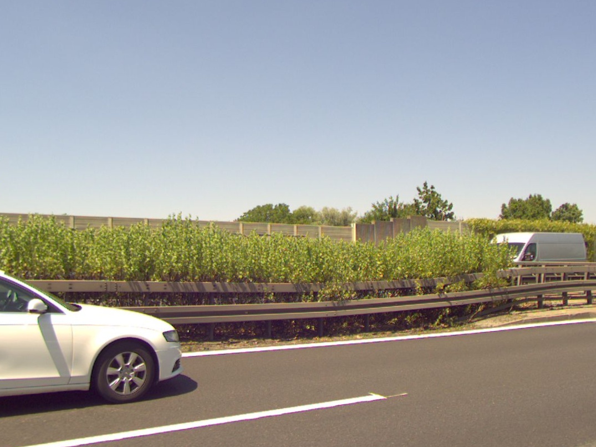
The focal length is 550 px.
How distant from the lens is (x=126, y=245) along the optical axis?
9.53 metres

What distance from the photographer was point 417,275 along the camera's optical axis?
1348 centimetres

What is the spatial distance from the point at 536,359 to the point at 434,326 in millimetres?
3947

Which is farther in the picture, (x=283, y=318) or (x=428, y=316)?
(x=428, y=316)

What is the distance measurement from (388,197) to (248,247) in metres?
33.8

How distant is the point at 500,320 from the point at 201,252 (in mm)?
7883

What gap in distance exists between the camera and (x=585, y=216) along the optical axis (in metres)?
58.0

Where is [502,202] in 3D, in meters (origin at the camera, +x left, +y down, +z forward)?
(-21.69, -2.02, 60.81)

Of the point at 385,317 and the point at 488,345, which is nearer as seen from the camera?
the point at 488,345

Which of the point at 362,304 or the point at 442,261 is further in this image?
the point at 442,261

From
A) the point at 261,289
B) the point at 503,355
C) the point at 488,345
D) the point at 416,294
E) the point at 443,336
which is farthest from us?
the point at 416,294

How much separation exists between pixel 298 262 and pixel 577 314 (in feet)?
28.0

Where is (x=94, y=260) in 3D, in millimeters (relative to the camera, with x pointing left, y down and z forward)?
(3545, 621, 9214)

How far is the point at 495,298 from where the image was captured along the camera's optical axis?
15.9 m

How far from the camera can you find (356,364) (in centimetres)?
779

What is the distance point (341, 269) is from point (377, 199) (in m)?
33.4

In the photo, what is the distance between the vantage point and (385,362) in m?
8.00

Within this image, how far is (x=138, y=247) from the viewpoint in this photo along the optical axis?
964 cm

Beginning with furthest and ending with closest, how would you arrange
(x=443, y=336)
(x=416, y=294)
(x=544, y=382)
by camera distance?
(x=416, y=294) > (x=443, y=336) > (x=544, y=382)

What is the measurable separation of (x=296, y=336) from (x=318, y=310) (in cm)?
80

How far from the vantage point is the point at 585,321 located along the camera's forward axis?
1396cm

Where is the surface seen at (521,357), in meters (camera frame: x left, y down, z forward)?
(-3.46, 2.01, 8.73)

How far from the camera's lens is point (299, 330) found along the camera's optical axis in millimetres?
11617
